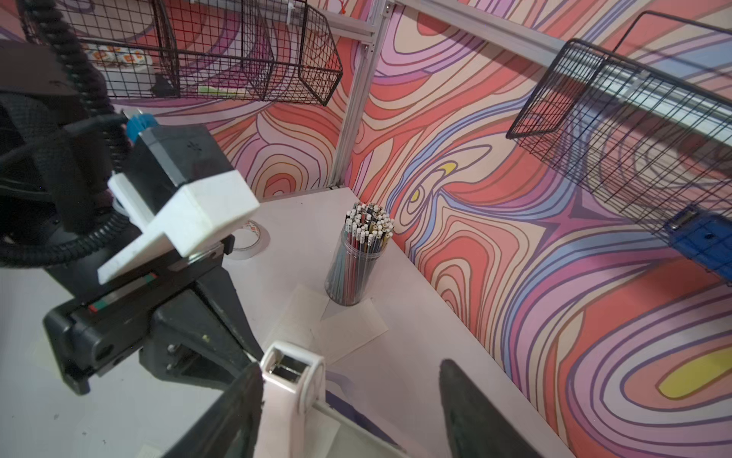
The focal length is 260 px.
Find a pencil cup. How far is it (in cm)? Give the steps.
Location: (354, 260)
Endpoints: (331, 263), (368, 278)
Size in the image = sqrt((368 - 331)^2 + (278 - 263)^2) = 40 px
True size ≈ 7.3 cm
Distance = focal length * true size / size in the image = 260 * 7.3 / 40 = 47.5 cm
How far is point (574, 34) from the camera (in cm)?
35.7
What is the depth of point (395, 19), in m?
0.564
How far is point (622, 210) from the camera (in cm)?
36.4
